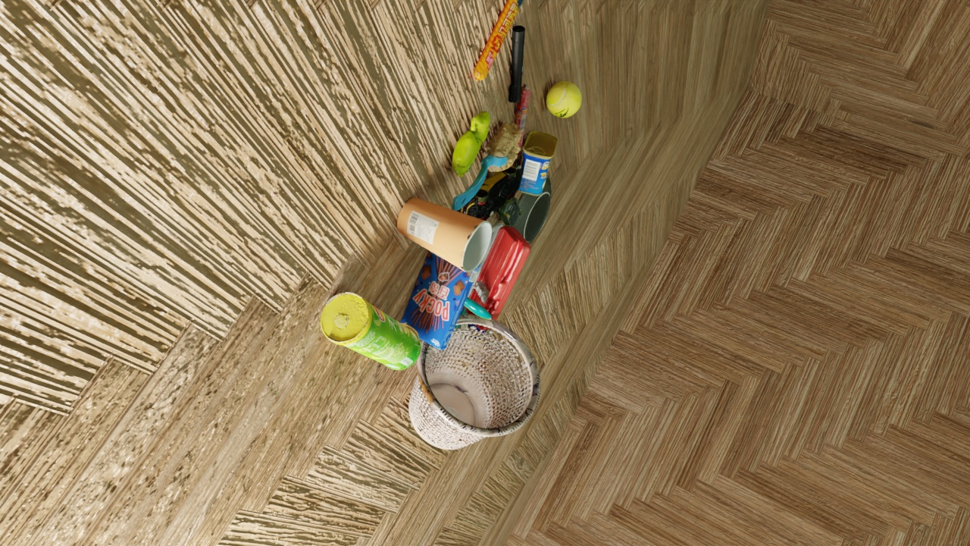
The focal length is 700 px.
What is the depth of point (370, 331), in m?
0.98
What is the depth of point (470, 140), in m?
1.05
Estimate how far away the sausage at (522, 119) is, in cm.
121.5
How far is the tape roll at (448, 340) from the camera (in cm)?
133.5
